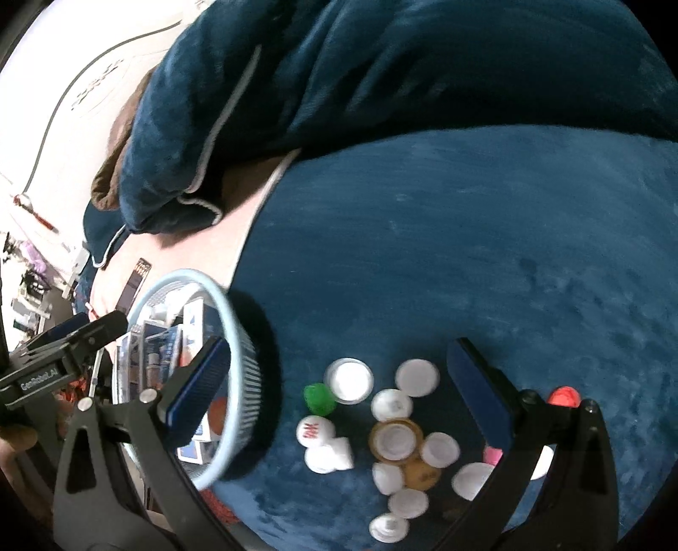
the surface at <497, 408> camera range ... 6 centimetres
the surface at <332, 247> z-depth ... 28 centimetres
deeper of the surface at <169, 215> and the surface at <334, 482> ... The surface at <169, 215>
